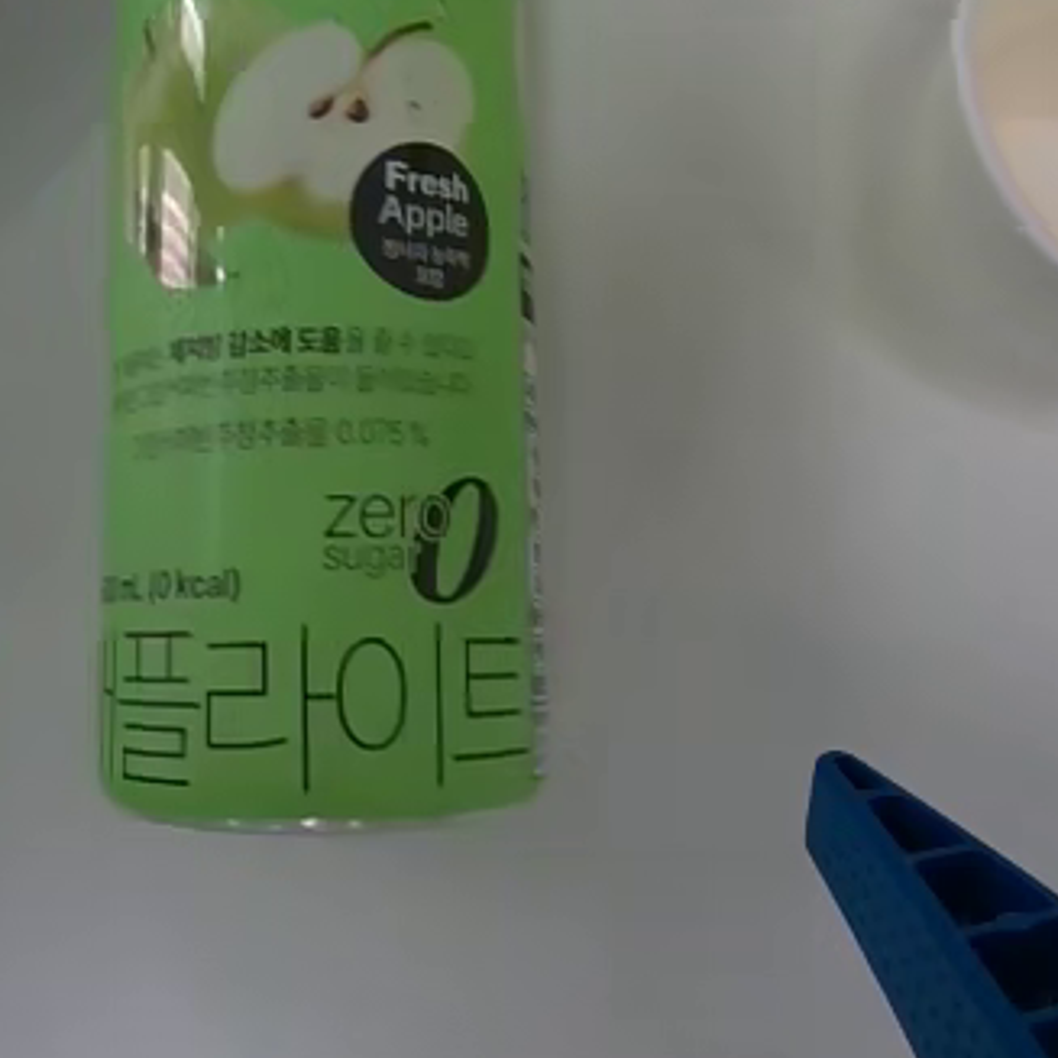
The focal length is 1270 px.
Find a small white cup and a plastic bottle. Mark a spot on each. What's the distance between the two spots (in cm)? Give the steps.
Small white cup: at (1046, 98), depth ≈ 21.8 cm
Plastic bottle: at (321, 241), depth ≈ 16.3 cm
Offset in the image plane ≈ 12.9 cm
Depth offset = 21.8 - 16.3 = 5.5 cm
Straight-line distance = √(offset in the image plane² + depth offset²) = √(12.9² + 5.5²) = 14.0 cm
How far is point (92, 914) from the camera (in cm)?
21.6
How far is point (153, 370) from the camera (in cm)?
16.9
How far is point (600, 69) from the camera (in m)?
0.23
